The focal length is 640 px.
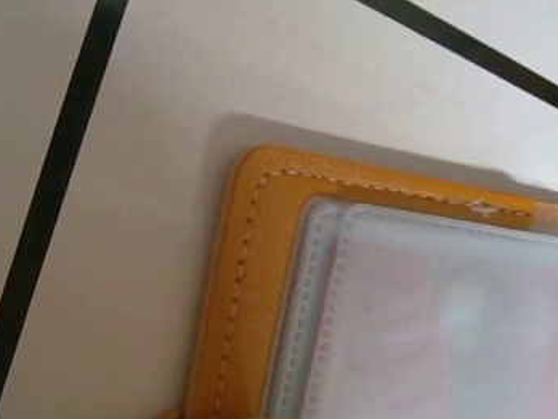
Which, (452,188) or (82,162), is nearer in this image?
(82,162)

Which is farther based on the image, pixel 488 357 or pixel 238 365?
pixel 488 357

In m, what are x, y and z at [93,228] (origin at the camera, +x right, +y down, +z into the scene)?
(-0.026, 0.003, 0.087)

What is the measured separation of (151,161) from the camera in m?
0.089

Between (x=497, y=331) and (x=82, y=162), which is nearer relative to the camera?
(x=82, y=162)

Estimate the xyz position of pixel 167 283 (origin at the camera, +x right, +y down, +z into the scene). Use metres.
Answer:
(-0.016, 0.011, 0.093)

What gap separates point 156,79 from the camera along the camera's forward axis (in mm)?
88

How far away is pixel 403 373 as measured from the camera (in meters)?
0.107

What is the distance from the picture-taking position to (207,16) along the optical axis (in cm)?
8.9

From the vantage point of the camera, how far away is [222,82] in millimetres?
92

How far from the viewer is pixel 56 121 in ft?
0.271

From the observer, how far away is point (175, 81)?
8.9 cm

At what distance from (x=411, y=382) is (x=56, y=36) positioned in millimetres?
78

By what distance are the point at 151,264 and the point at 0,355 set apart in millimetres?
24

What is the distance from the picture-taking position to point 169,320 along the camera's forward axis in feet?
0.307

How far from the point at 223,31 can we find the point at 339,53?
0.019m

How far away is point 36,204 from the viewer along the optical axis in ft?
0.272

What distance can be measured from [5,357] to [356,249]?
5.4 cm

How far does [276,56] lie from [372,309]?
4.3 centimetres

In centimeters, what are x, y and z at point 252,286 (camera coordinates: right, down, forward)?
(-0.4, 1.1, 9.4)
